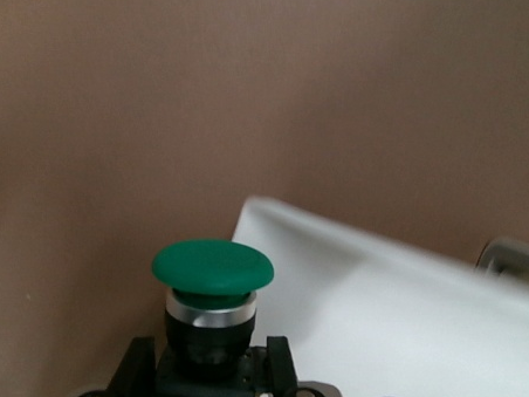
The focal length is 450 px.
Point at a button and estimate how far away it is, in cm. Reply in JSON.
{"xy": [213, 269], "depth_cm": 14.0}
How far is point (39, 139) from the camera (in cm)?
27.6
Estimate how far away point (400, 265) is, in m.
0.284
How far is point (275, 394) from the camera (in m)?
0.123
